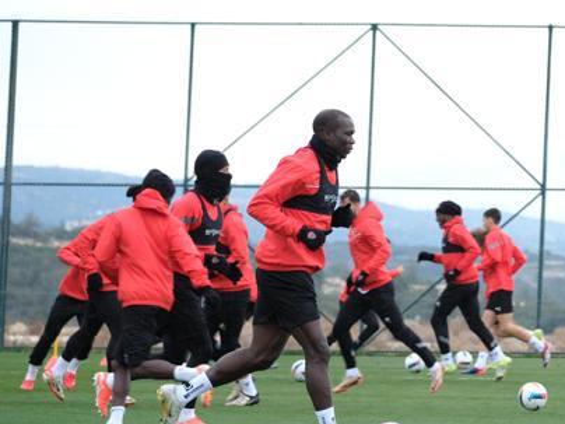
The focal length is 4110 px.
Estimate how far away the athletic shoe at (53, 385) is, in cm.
3360.0
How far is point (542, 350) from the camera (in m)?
45.547
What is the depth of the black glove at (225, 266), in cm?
2670.0
